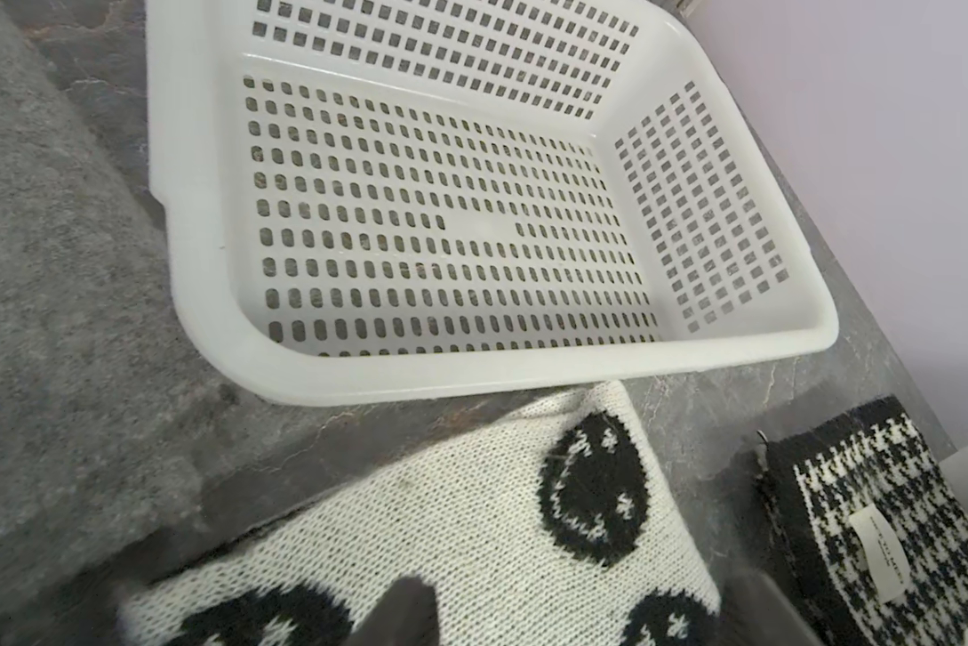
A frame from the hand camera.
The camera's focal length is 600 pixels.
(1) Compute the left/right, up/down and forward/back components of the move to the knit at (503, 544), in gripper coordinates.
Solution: left: 1.2 inches, down: 5.9 inches, forward: 5.4 inches
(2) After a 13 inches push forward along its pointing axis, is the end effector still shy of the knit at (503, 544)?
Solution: nope
